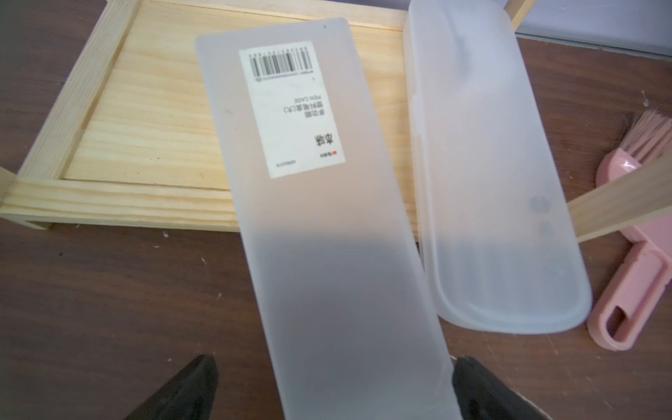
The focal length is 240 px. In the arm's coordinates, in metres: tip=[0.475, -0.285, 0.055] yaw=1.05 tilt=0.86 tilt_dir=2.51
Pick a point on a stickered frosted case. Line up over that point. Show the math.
Stickered frosted case: at (319, 203)
Spot straight below the gripper: (328, 349)
Offset right in the image ≈ -0.009 m
Offset up in the image ≈ 0.057 m
Image right, in the arm's axes = (cos(yaw), sin(yaw)) = (cos(1.05), sin(1.05)) = (0.498, 0.867)
Image up, in the arm's axes = (-sin(yaw), cos(yaw)) = (-0.867, 0.498)
Move = offset right × image right + offset up × image up = -0.009 × (0.498, 0.867) + 0.057 × (-0.867, 0.498) = (-0.054, 0.021) m
Goal = tip + move = (0.475, -0.285) + (-0.054, 0.021) = (0.421, -0.264) m
Length of the move = √((-0.054)² + 0.021²) = 0.058 m
Lined up to begin with (within 0.02 m)? 0.058 ≥ 0.02, so no
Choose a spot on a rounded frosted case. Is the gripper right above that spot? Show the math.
Rounded frosted case: at (491, 182)
Spot straight below the gripper: (328, 349)
Offset right in the image ≈ 0.083 m
Offset up in the image ≈ 0.078 m
Image right, in the arm's axes = (cos(yaw), sin(yaw)) = (cos(1.05), sin(1.05)) = (0.498, 0.867)
Image up, in the arm's axes = (-sin(yaw), cos(yaw)) = (-0.867, 0.498)
Move = offset right × image right + offset up × image up = 0.083 × (0.498, 0.867) + 0.078 × (-0.867, 0.498) = (-0.026, 0.111) m
Goal = tip + move = (0.475, -0.285) + (-0.026, 0.111) = (0.449, -0.174) m
Length of the move = √((-0.026)² + 0.111²) = 0.114 m
Lined up (within 0.02 m)? 0.114 ≥ 0.02, so no
